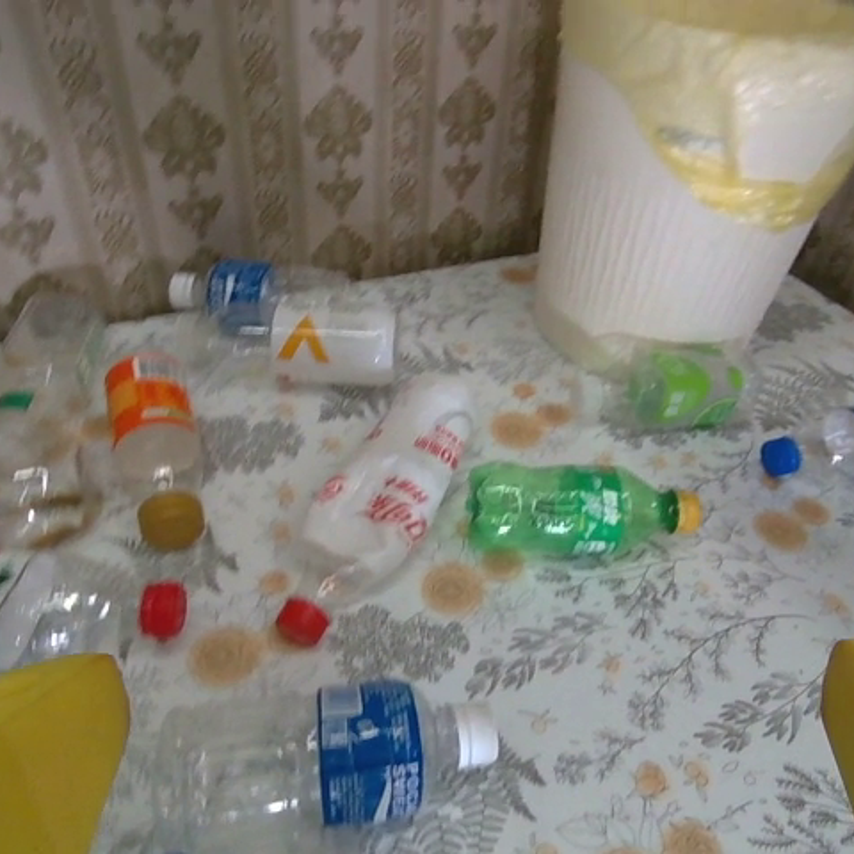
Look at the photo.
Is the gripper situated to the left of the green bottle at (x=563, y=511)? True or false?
true
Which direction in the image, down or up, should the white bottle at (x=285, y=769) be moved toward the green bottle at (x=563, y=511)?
up
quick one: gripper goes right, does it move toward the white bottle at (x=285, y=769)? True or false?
false
